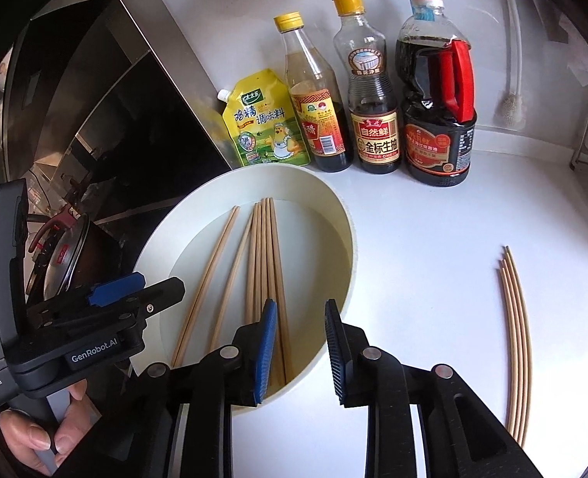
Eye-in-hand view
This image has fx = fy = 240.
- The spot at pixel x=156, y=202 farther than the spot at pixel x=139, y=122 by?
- Roughly 196 mm farther from the camera.
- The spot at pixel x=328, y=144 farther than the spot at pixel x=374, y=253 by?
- Roughly 54 mm farther from the camera.
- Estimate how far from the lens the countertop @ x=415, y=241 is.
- It's about 249 mm away.
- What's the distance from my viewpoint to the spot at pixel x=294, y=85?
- It's about 255 mm away.
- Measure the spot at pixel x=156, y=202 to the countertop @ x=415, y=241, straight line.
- Straight line: 545 mm.
